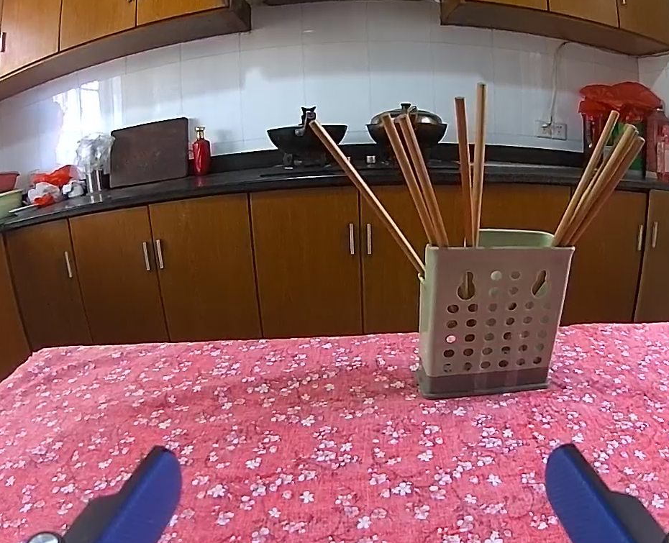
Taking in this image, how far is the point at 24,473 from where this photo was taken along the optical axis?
28.4 cm

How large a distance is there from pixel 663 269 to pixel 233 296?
71.92 inches

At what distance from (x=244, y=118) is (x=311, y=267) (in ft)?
2.977

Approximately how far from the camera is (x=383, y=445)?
0.328 m

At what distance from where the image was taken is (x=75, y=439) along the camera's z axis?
337 mm

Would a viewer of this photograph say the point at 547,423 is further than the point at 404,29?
No

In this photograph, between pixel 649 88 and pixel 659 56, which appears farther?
pixel 649 88

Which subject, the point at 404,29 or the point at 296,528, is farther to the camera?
the point at 404,29

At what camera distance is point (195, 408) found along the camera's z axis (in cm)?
39.2

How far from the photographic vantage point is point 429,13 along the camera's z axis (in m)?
1.869

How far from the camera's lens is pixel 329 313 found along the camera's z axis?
5.407 ft

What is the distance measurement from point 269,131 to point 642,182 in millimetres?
1528

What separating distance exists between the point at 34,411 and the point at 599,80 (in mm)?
2590

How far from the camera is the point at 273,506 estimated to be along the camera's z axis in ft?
0.880

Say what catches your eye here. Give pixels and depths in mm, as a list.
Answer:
- red flowered cloth (338, 507): 265 mm
- beige perforated utensil holder (492, 322): 376 mm

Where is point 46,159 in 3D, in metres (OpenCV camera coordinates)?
(-1.623, -0.683, 2.062)

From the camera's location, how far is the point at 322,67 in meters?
1.951

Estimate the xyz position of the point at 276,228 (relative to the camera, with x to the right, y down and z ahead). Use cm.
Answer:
(-20.6, -15.5, 156.3)
